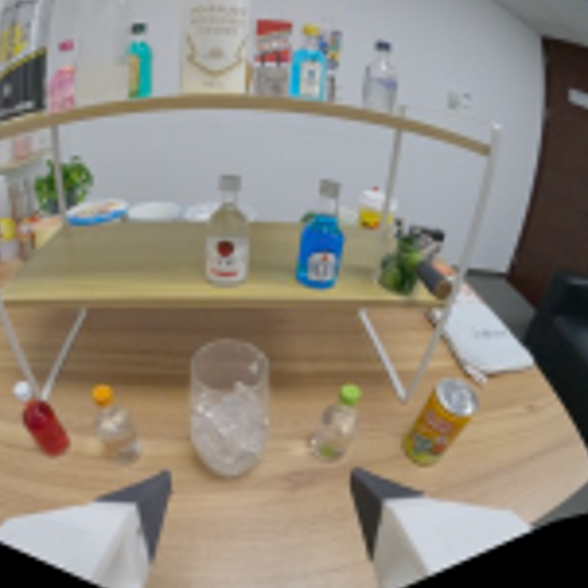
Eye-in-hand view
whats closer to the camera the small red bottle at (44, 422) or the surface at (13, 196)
small red bottle at (44, 422)
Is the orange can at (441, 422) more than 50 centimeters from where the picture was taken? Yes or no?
no
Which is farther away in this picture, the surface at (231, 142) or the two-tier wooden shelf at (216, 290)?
surface at (231, 142)
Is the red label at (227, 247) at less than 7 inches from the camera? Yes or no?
no
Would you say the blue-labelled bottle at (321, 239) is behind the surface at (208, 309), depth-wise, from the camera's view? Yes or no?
no
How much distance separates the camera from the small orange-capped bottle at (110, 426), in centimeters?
26.1
